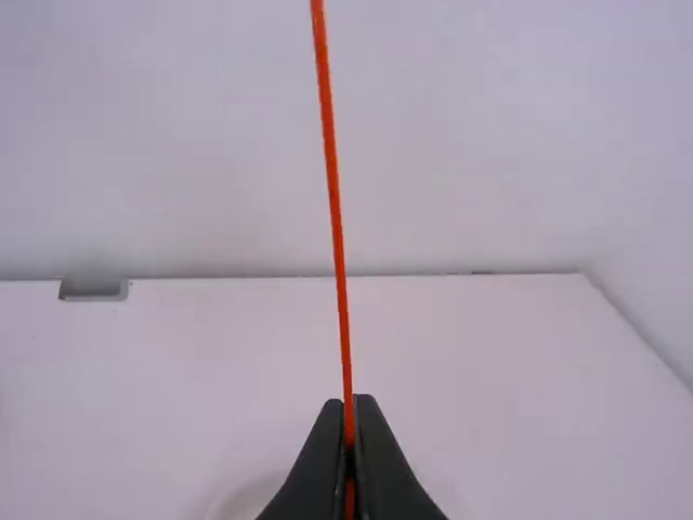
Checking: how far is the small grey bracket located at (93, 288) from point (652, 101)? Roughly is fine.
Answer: 76 cm
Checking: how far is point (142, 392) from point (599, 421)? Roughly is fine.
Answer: 54 cm
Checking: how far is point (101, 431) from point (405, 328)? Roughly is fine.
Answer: 35 cm
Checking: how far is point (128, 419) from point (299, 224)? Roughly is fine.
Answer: 28 cm
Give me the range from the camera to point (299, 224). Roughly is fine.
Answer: 53 cm
